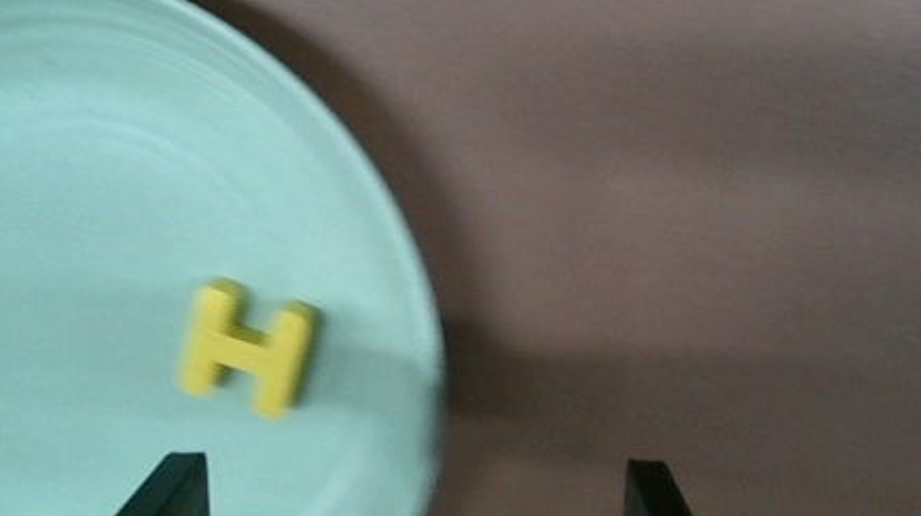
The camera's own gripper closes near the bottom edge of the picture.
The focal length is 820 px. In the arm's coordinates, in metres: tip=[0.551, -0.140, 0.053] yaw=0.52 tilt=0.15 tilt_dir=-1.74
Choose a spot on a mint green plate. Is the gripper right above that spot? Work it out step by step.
Mint green plate: pixel (34, 146)
Where the gripper would land: (437, 433)
Error right in the picture ≈ -0.109 m
Error up in the picture ≈ 0.066 m
Picture right, in the arm's axes = (cos(yaw), sin(yaw)) = (cos(0.52), sin(0.52)) = (0.868, 0.497)
Picture up, in the arm's axes = (-sin(yaw), cos(yaw)) = (-0.497, 0.868)
Move = error right × picture right + error up × picture up = -0.109 × (0.868, 0.497) + 0.066 × (-0.497, 0.868) = (-0.127, 0.003) m
Target = tip + move = (0.551, -0.140) + (-0.127, 0.003) = (0.424, -0.137) m
Distance to move = √((-0.127)² + 0.003²) = 0.127 m
Lined up (within 0.02 m)? 0.127 ≥ 0.02, so no
